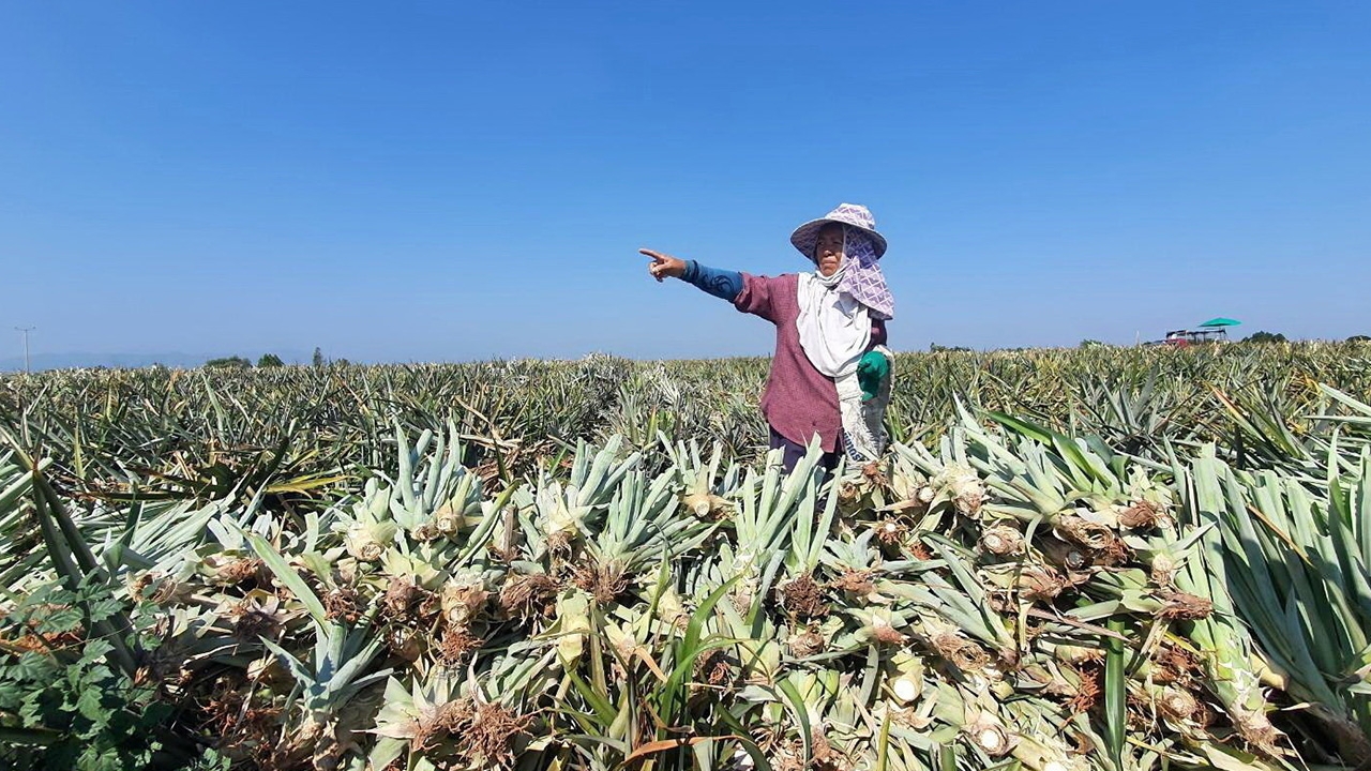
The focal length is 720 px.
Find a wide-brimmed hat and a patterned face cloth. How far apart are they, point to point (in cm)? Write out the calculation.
Wide-brimmed hat: at (843, 218), depth ≈ 265.5 cm
Patterned face cloth: at (865, 274), depth ≈ 270.3 cm
Difference across the image ≈ 22.0 cm
Depth difference = 270.3 − 265.5 = 4.8 cm
Distance = √(difference across the image² + depth difference²) = √(22.0² + 4.8²) = 22.5 cm
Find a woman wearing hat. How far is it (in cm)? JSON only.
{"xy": [817, 335], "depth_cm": 276.5}
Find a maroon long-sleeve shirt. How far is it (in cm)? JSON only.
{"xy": [792, 366], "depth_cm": 284.0}
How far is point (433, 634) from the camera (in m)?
1.30
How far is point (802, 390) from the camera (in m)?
2.79
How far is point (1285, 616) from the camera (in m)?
1.26
